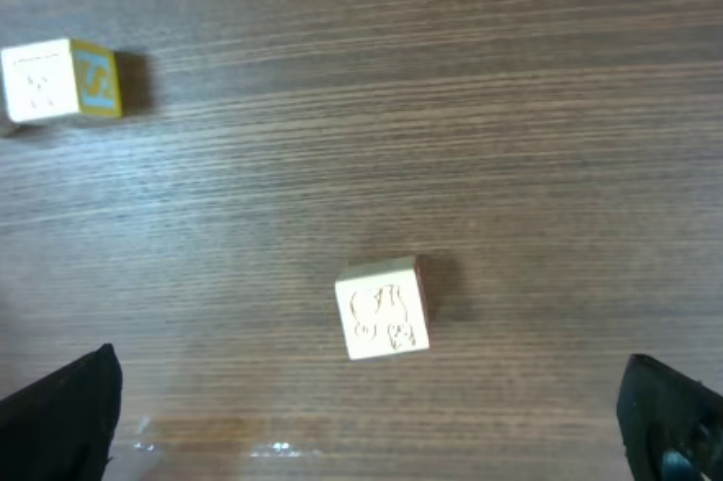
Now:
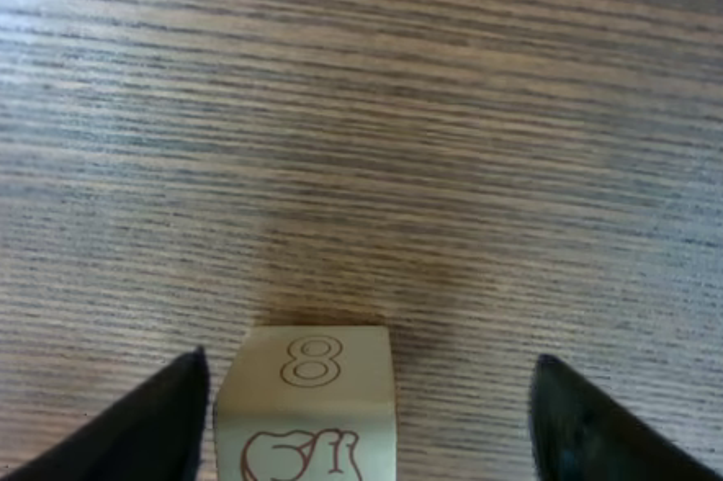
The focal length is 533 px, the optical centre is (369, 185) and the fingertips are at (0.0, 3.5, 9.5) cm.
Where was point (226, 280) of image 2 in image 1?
[331, 245]
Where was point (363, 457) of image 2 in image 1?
[403, 296]
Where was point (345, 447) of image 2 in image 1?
[395, 292]
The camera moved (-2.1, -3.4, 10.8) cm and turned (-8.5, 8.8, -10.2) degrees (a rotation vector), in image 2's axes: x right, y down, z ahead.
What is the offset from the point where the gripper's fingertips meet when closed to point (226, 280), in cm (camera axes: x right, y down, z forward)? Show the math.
Match in image 1: (331, 245)
Lens distortion: small
Corrected for the turn = (331, 245) rotated by (8.5, -8.8, 10.2) degrees = (245, 151)
Disparity in y = 151 − 280 = -129 px
Pixels from centre = 151 − 185 = -34 px
Depth = (focal length × move down − pixels from centre × move ahead) ÷ disparity = (533 × (-3.4) − (-34) × 10.8) ÷ (-129) = (-1812.2 − (-367.2)) ÷ (-129) = -1445 ÷ (-129) = 11.2 cm
Right of the camera = (x − centre x) × depth ÷ focal length = (226 − 369) × 11.2 ÷ 533 = -3.0 cm
Down from the camera = (y − centre y) × depth ÷ focal length = (280 − 185) × 11.2 ÷ 533 = 2.0 cm
From the fingertips = (right, down, depth) − fingertips = (-3.0, 2.0, 11.2) − (0.0, 3.5, 9.5) = (-3.0, -1.5, 1.7) cm
Is that point where the fingertips would close? no
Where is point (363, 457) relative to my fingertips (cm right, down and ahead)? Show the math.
Match in image 1: (403, 296)
Lens distortion: small
Corrected for the turn = (403, 296) rotated by (8.5, -8.8, 10.2) degrees = (308, 213)
Disparity in y = 213 − 457 = -244 px
Pixels from centre = 213 − 185 = 28 px
Depth = (focal length × move down − pixels from centre × move ahead) ÷ disparity = (533 × (-3.4) − 28 × 10.8) ÷ (-244) = (-1812.2 − 302.4) ÷ (-244) = -2114.6 ÷ (-244) = 8.7 cm
Right of the camera = (x − centre x) × depth ÷ focal length = (363 − 369) × 8.7 ÷ 533 = -0.1 cm
Down from the camera = (y − centre y) × depth ÷ focal length = (457 − 185) × 8.7 ÷ 533 = 4.4 cm
From the fingertips = (right, down, depth) − fingertips = (-0.1, 4.4, 8.7) − (0.0, 3.5, 9.5) = (-0.1, 0.9, -0.8) cm
Is that point where the fingertips would close? yes
